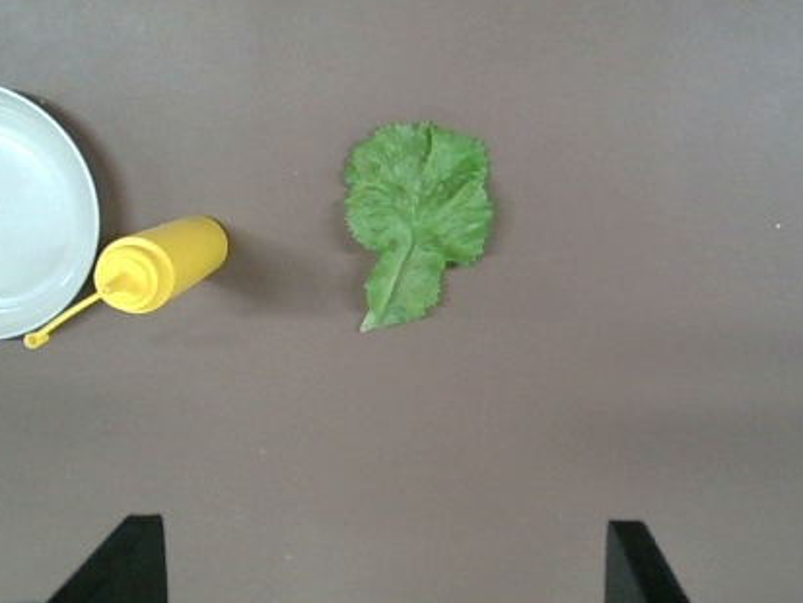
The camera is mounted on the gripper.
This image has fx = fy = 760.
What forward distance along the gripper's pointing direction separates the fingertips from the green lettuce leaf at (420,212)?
Roughly 41.4 cm.
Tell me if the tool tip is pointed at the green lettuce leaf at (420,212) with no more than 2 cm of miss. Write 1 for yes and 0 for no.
0
